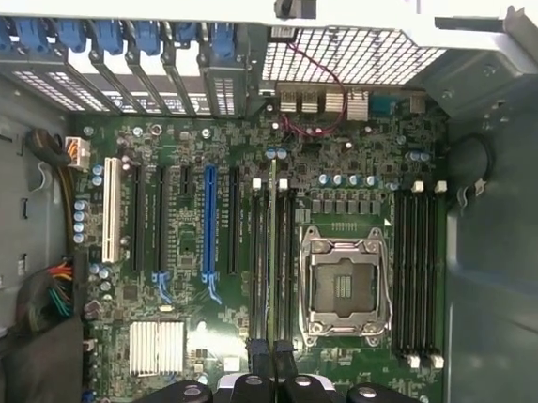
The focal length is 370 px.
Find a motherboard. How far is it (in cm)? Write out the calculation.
Location: (228, 233)
Endpoints: (90, 263), (443, 251)
Size in pixels = sqrt((443 - 90)^2 + (263 - 251)^2) = 353 px
Real size: about 30.6 cm
Depth = focal length * real size / size in pixels = 370 * 30.6 / 353 = 32.1 cm
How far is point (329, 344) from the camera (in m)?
0.32
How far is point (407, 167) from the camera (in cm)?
32.5
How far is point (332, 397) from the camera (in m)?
0.10
